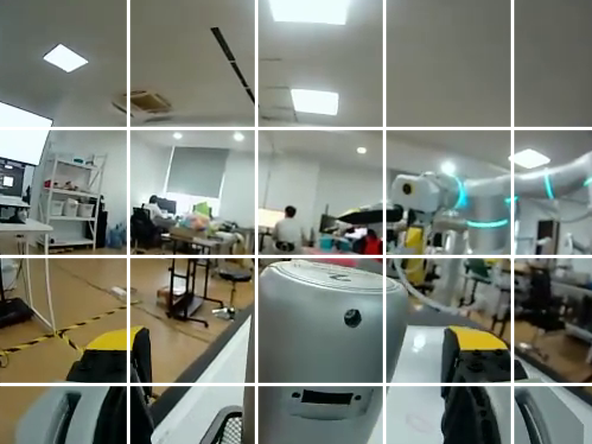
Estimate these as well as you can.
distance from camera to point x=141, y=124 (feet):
13
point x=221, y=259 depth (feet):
12
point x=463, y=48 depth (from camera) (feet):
5
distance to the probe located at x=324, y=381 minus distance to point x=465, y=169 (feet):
-13
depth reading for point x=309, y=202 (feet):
16
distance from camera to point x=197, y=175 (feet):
17
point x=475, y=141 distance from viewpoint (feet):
10
